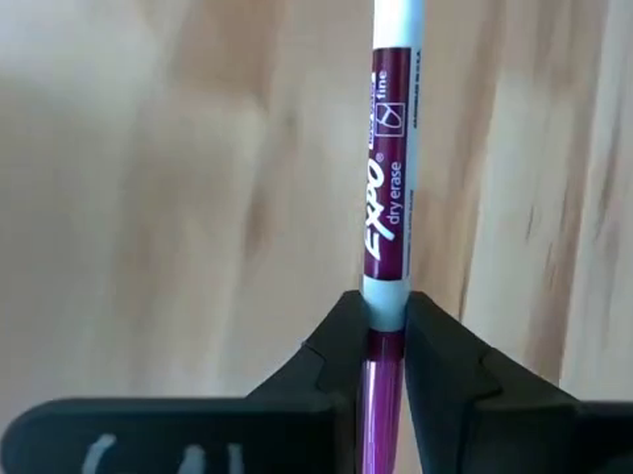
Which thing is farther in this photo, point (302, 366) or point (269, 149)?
point (269, 149)

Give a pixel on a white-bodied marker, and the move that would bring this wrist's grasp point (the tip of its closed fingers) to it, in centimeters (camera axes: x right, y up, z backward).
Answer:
(391,158), offset (-0.4, 3.6, 2.3)

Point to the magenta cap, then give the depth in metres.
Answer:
(383, 394), 0.088 metres

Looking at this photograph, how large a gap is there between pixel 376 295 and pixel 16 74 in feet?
0.468

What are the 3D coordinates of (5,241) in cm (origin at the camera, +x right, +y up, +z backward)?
(-10.1, -0.2, -14.7)

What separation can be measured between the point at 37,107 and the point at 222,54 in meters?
0.063

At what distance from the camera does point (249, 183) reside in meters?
0.150

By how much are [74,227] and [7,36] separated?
0.220 feet

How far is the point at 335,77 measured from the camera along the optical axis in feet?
0.502

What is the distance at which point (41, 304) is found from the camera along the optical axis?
0.481 feet

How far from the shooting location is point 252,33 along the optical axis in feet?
0.501

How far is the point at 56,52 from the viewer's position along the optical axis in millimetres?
150

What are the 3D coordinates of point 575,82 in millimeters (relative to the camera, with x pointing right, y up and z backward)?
(100, 60, -156)

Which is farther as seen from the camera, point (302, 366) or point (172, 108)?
point (172, 108)

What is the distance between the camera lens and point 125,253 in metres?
0.148

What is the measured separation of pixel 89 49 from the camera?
150mm

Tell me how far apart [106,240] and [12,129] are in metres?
0.047

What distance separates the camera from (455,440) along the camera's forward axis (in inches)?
2.62
